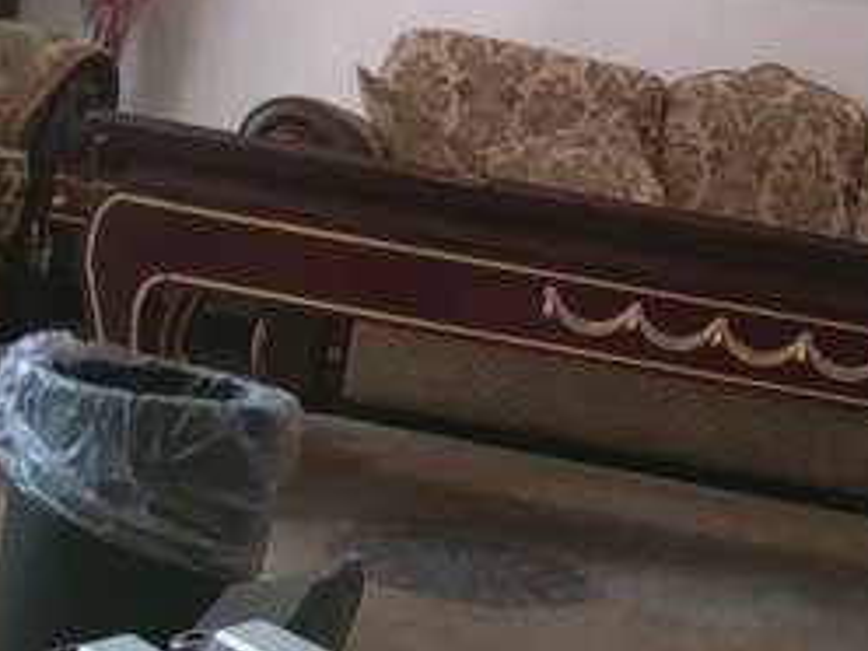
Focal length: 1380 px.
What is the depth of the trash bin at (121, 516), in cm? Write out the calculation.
Physical span ≈ 21.5 cm
Edge pixels: (5, 516), (271, 516)
Apparent span = 271 - 5 = 266 px
Distance from the camera = focal length * physical span / apparent span = 1380 * 21.5 / 266 = 111.5 cm
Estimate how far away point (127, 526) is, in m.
1.09
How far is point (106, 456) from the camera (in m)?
1.09
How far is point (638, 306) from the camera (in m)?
1.76
